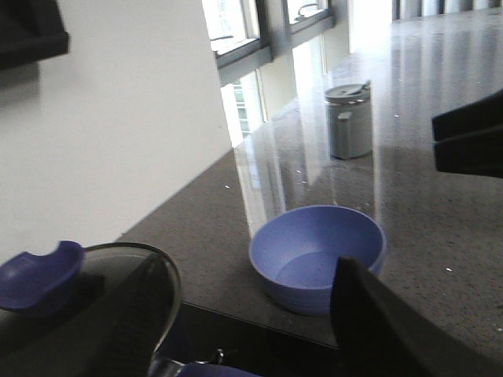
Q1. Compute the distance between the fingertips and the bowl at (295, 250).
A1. 375 mm

